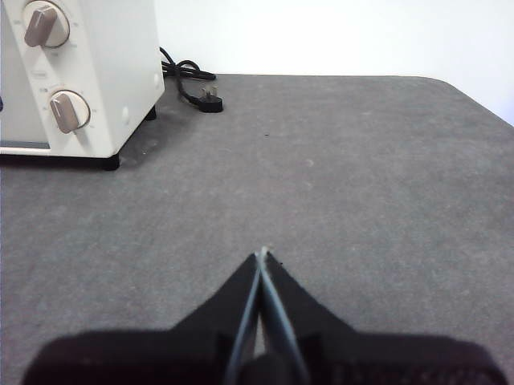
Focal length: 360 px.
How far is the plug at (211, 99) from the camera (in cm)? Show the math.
True span ≈ 3.6 cm
Edge pixels: (198, 99), (222, 99)
Apparent span = 222 − 198 = 24 px
Depth = focal length × true span ÷ apparent span = 360 × 3.6 ÷ 24 = 54.0 cm
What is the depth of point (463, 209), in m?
0.361
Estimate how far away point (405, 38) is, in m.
0.701
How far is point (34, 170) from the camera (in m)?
0.393
